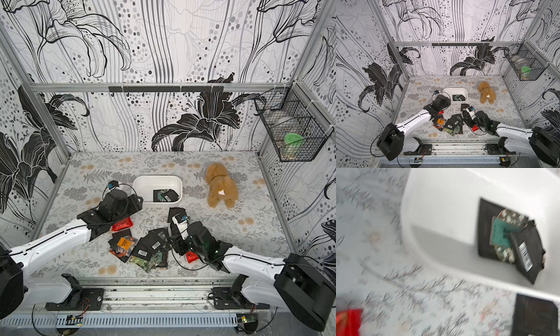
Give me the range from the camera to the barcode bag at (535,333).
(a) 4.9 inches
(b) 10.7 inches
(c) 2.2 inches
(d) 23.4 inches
(b)
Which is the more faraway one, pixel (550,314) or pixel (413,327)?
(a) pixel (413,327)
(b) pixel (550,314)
(b)
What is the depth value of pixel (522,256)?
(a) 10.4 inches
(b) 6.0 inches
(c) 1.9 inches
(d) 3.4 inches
(a)
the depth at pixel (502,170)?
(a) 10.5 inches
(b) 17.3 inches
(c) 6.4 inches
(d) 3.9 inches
(a)
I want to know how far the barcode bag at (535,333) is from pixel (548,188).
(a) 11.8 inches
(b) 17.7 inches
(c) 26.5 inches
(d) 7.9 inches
(d)
